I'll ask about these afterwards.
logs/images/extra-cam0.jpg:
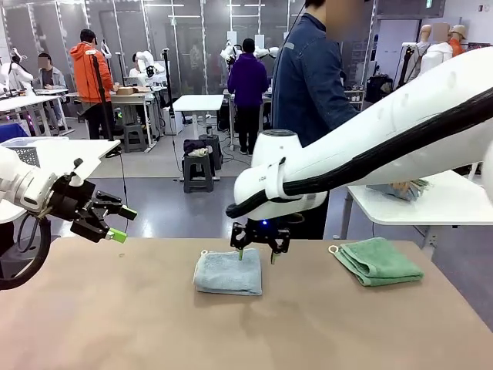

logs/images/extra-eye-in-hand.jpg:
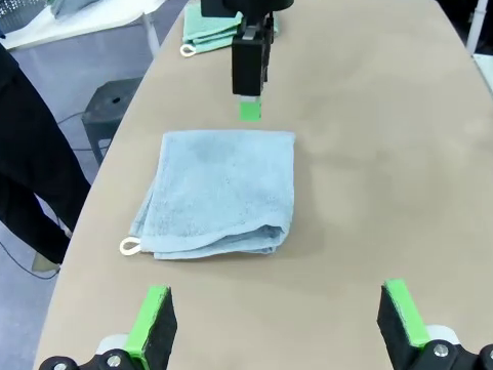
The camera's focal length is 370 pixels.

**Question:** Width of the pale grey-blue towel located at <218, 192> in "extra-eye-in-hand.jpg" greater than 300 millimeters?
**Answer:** No

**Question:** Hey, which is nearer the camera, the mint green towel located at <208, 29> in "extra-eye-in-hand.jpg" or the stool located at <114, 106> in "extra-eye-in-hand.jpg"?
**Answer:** mint green towel

